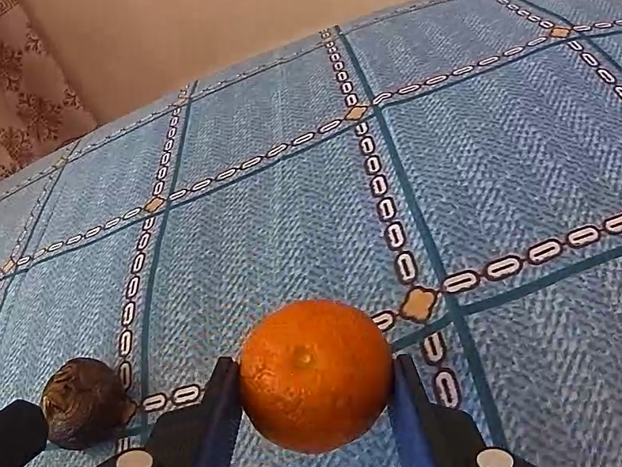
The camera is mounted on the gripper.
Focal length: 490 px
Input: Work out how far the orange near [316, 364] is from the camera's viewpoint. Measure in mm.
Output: 105 millimetres
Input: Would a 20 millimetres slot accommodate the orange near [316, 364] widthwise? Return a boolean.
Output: false
